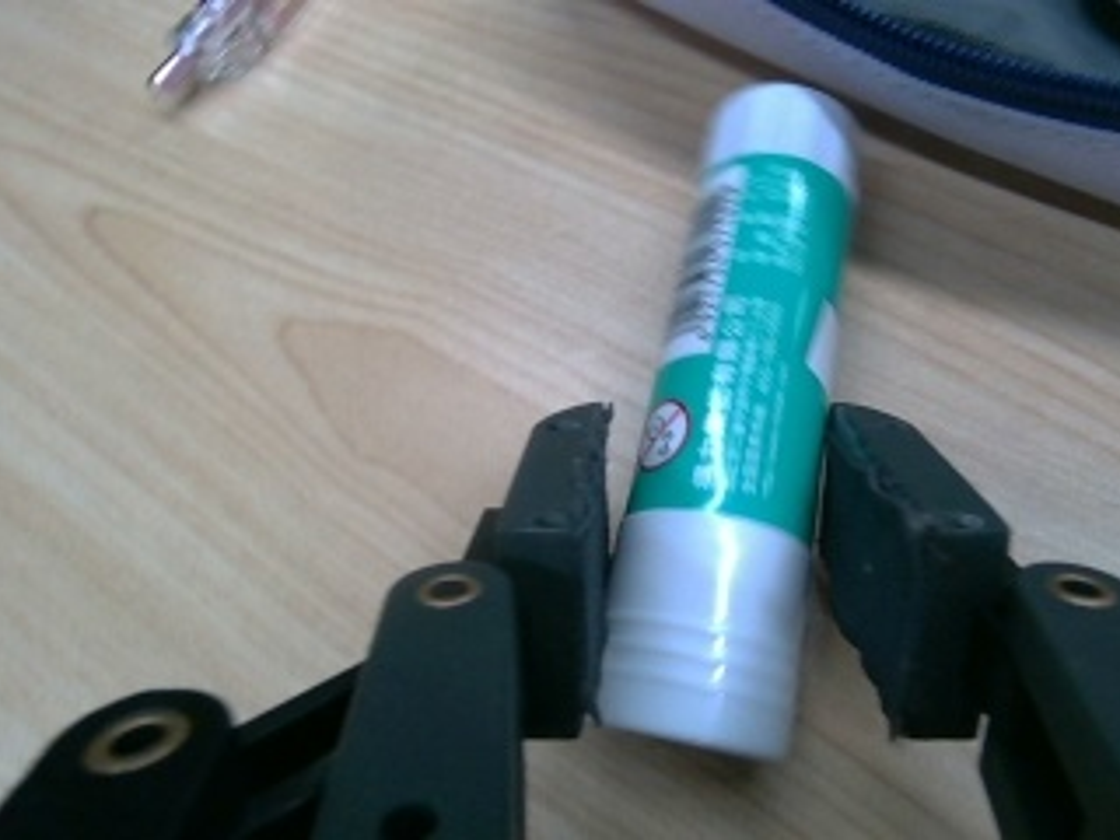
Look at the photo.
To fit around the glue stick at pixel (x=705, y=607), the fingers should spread 0.02 metres.
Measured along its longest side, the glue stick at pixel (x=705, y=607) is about 0.09 metres.
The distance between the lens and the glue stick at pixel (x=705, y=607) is 0.09 metres.
